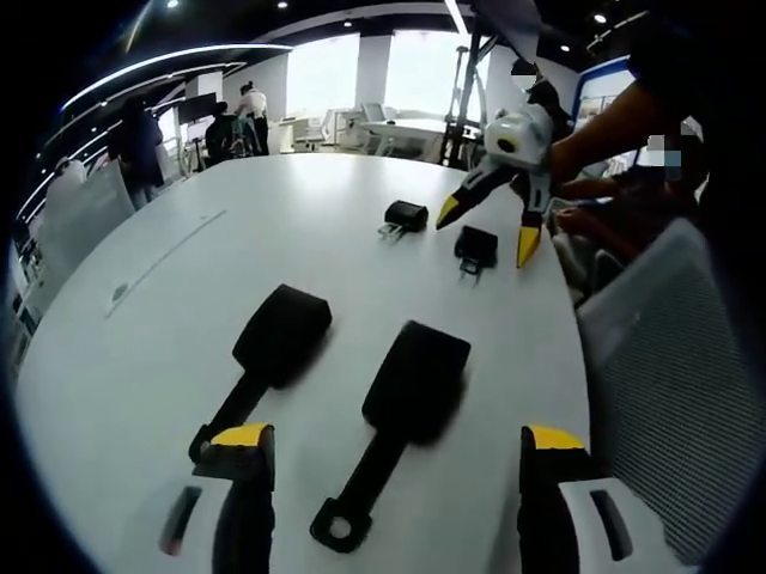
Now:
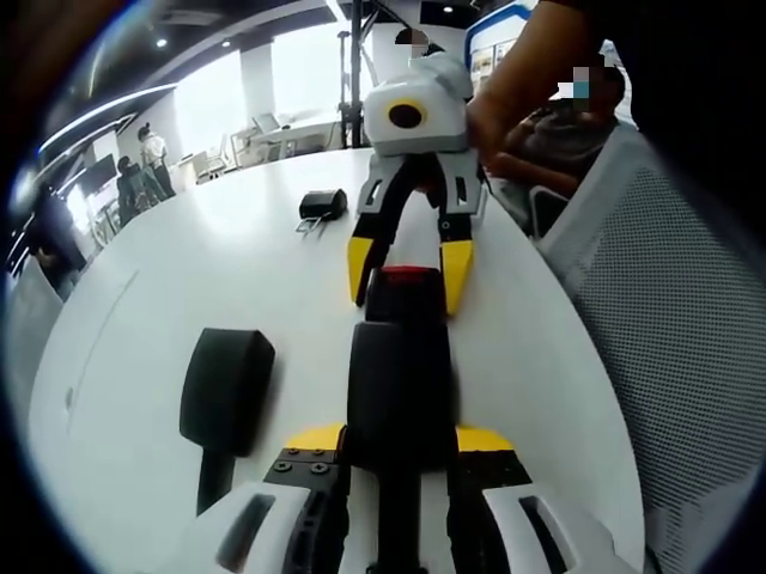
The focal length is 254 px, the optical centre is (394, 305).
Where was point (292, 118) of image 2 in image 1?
[398, 115]
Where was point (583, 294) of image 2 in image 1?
[608, 363]
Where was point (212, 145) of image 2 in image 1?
[315, 116]
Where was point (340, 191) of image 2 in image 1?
[424, 209]
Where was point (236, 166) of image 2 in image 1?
[334, 143]
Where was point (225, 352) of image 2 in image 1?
[294, 307]
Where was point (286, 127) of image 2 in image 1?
[391, 122]
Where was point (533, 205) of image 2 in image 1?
[595, 265]
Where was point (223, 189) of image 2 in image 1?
[319, 166]
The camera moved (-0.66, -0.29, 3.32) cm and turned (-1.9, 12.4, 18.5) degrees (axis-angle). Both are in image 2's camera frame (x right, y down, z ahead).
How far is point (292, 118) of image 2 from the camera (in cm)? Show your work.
Match in image 1: (398, 115)
Lens distortion: too large to triangulate
Depth by eye ≈ 273.8 cm
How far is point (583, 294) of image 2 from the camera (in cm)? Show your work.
Match in image 1: (608, 363)
Lens distortion: too large to triangulate
Depth by eye ≈ 19.2 cm
